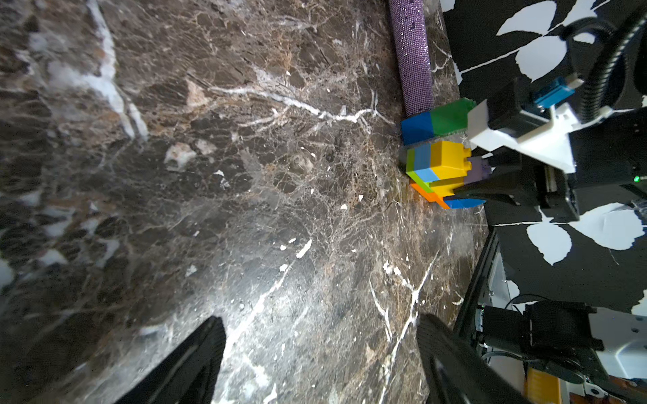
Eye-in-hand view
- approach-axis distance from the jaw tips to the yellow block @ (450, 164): 17.8 centimetres
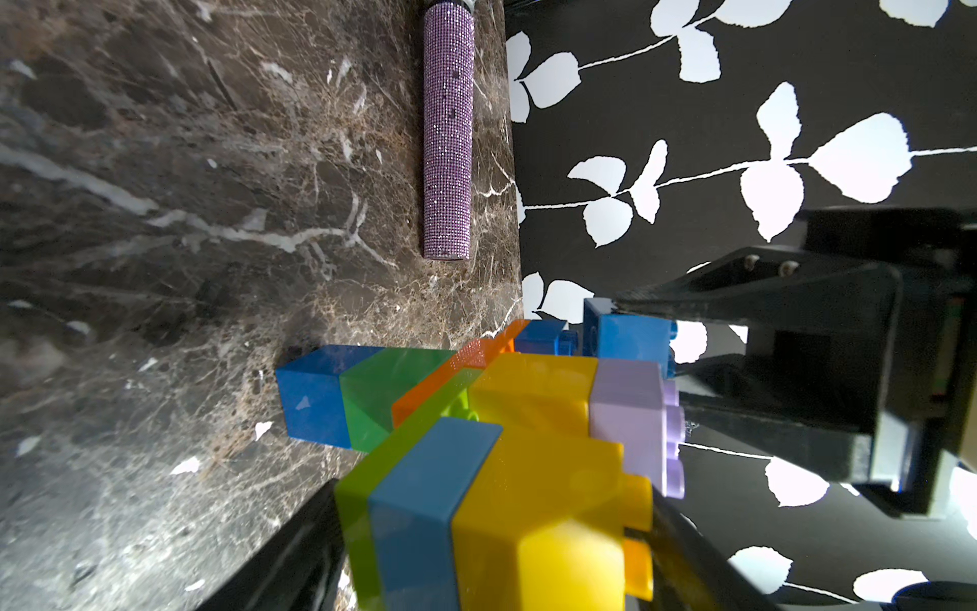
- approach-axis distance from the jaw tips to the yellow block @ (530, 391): 1.7 centimetres
